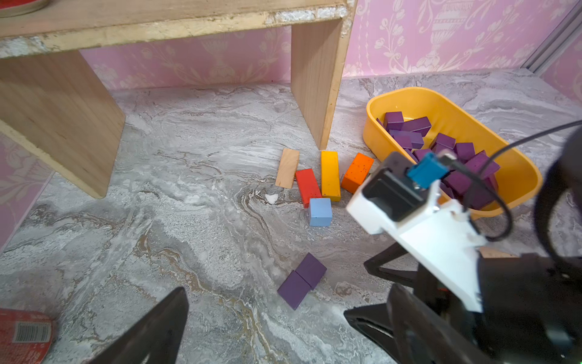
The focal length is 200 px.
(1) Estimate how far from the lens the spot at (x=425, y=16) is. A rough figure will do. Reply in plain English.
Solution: It's 475 mm away.
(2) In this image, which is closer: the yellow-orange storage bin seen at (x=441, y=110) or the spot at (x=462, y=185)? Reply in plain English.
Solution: The spot at (x=462, y=185) is in front.
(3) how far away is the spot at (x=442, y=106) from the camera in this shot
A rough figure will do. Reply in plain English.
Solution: Somewhere near 383 mm.
